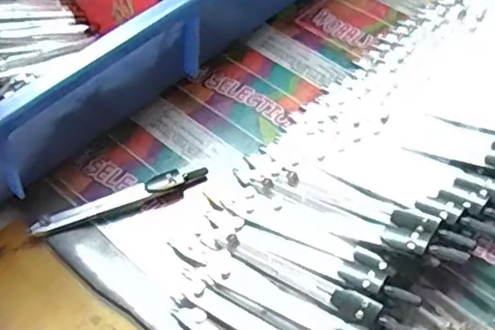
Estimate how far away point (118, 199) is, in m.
0.353
